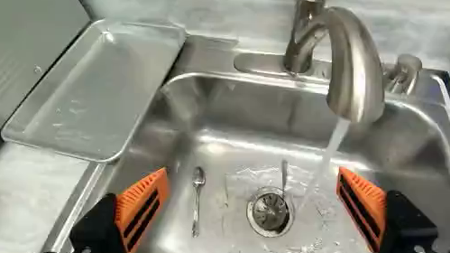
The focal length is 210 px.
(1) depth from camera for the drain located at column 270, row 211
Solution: From where the picture was taken, the drain located at column 270, row 211 is about 51.7 cm away.
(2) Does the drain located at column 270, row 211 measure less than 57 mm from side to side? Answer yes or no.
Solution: No.
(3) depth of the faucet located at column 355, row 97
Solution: The faucet located at column 355, row 97 has a depth from the camera of 19.0 cm.
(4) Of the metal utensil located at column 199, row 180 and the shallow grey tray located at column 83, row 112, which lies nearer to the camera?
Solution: Comparing the metal utensil located at column 199, row 180 with the shallow grey tray located at column 83, row 112, the nearer to the camera is the shallow grey tray.
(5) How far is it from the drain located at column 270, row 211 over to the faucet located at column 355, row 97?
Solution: A string stretched from the drain located at column 270, row 211 to the faucet located at column 355, row 97 would measure 40.6 cm.
